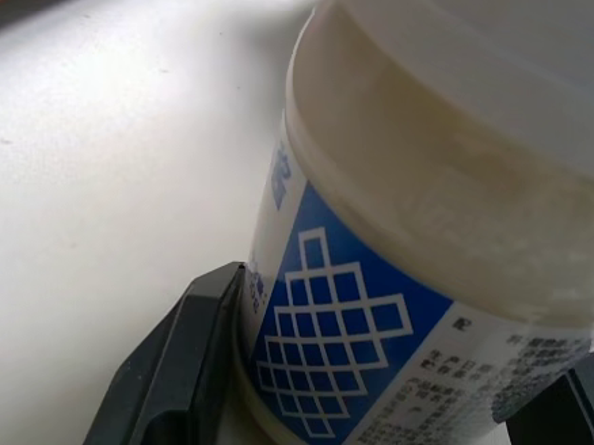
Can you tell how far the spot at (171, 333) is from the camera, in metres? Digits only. 0.076
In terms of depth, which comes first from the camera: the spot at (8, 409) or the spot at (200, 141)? spot at (8, 409)
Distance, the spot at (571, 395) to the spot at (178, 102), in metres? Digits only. 0.122
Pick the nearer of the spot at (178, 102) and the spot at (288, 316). spot at (288, 316)
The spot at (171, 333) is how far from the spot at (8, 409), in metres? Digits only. 0.039
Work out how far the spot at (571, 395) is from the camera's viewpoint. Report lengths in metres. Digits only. 0.070
